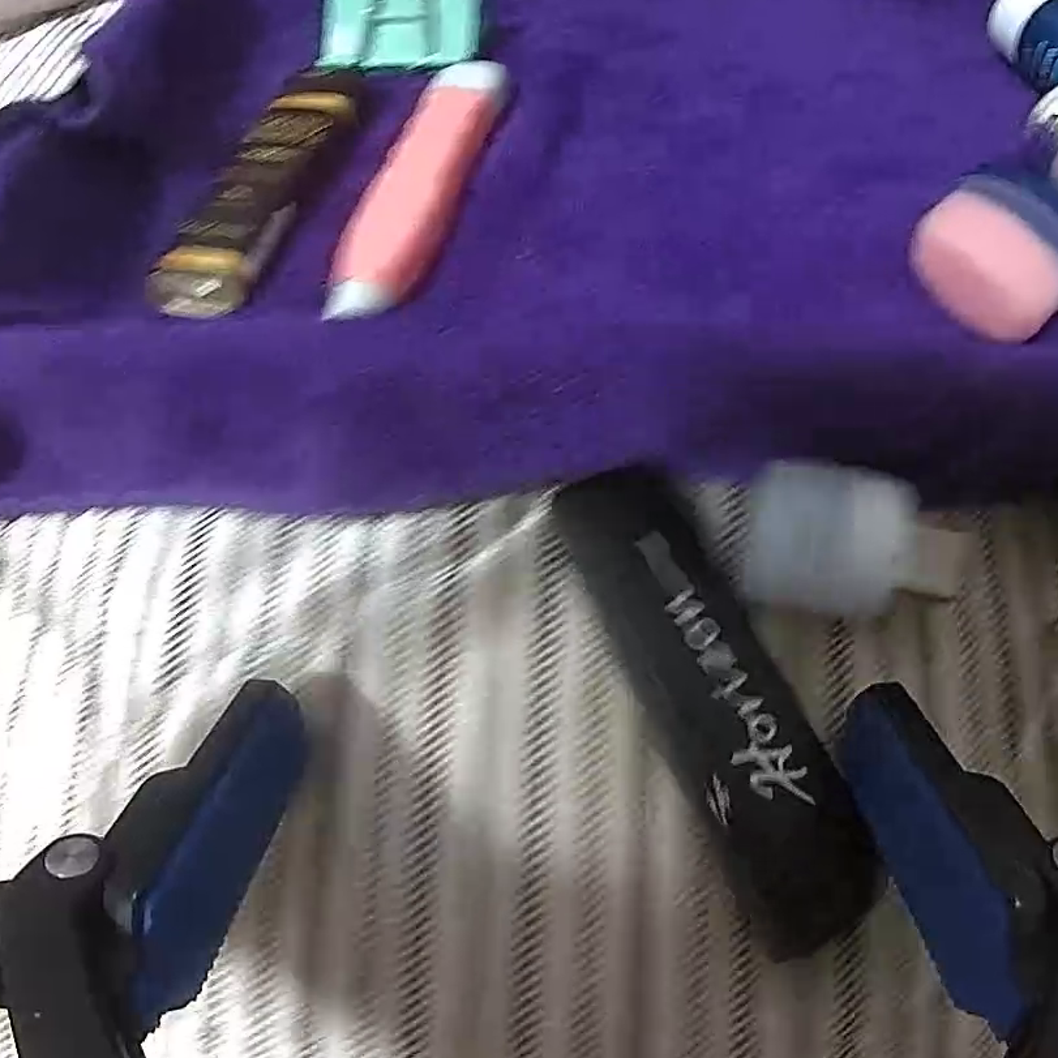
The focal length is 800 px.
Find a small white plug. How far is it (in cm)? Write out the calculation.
Position in the image: (826, 538)
Opposite edges: (839, 618), (862, 471)
Apparent size = sqrt((862 - 839)^2 + (618 - 471)^2) = 149 px
Physical size ≈ 2.3 cm
Distance = focal length * physical size / apparent size = 800 * 2.3 / 149 = 12.3 cm
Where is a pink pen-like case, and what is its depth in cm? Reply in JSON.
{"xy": [420, 184], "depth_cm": 15.4}
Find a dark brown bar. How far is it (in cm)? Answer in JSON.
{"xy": [251, 198], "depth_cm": 15.6}
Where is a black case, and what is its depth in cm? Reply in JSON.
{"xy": [735, 722], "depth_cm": 10.5}
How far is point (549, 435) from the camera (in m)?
0.115
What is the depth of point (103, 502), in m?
0.131
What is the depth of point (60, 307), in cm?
13.4
